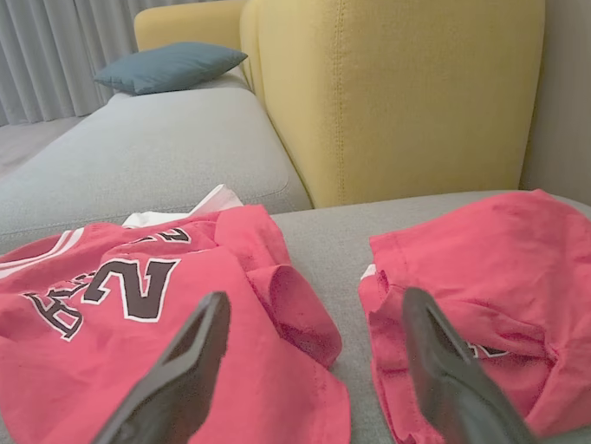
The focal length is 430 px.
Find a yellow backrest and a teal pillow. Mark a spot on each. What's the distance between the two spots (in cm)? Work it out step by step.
Yellow backrest: pixel (392, 36), depth ≈ 51.0 cm
Teal pillow: pixel (168, 68), depth ≈ 155.9 cm
Gap in the image plane ≈ 77.1 cm
Depth gap = 155.9 - 51.0 = 104.9 cm
Straight-line distance = √(gap in the image plane² + depth gap²) = √(77.1² + 104.9²) = 130.2 cm
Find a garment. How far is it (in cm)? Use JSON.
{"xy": [535, 284], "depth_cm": 22.2}
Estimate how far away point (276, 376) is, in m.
0.198
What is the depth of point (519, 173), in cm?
63.8
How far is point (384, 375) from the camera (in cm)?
21.6
